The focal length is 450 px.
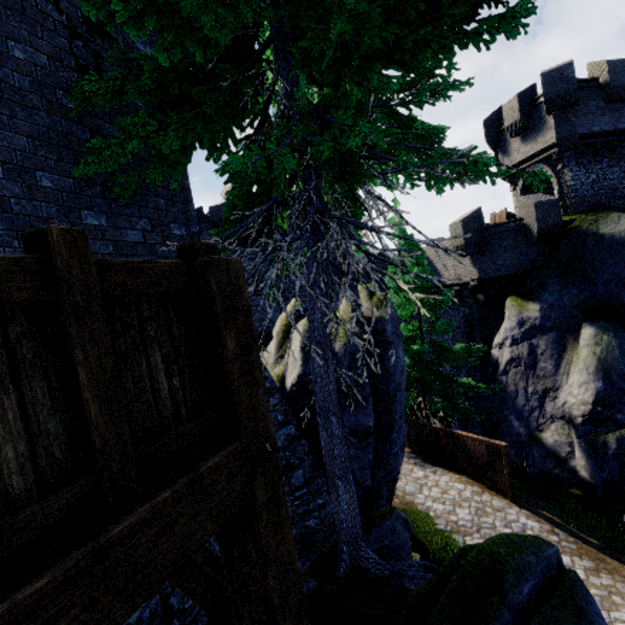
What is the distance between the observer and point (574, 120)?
20.9 metres

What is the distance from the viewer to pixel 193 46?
16.0 ft

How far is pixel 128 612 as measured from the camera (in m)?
1.64

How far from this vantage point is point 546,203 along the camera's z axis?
20522mm

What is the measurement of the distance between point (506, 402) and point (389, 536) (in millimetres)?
16211

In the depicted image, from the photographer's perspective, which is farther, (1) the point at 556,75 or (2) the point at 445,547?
(1) the point at 556,75

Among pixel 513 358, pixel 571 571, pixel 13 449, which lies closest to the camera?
pixel 13 449

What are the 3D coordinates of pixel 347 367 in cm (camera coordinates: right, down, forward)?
(72, 110, 892)

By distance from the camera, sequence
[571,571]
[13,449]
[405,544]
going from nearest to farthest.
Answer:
1. [13,449]
2. [571,571]
3. [405,544]

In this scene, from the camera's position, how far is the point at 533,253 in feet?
69.9

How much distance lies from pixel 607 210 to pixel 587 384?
8.77m

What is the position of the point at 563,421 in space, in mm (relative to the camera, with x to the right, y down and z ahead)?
(10138, 4401, 17661)

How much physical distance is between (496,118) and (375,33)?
2523cm

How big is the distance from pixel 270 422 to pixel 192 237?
6048 mm

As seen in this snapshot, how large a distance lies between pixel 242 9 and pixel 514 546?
19.2 ft

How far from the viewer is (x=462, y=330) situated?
83.2ft

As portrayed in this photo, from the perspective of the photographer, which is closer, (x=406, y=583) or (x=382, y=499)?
(x=406, y=583)

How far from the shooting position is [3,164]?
204 inches

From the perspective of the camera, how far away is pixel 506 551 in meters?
3.84

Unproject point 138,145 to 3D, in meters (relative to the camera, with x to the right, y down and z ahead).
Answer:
(-1.95, -1.88, 5.33)

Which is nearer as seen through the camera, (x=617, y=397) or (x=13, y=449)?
(x=13, y=449)

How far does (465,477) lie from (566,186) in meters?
15.3

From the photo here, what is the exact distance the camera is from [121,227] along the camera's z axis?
6.66 meters
